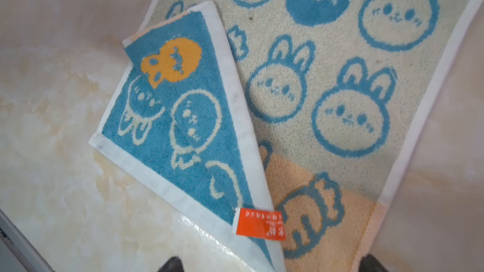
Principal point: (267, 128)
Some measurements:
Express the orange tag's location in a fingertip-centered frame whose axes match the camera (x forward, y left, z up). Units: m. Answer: (0.050, 0.004, -0.001)
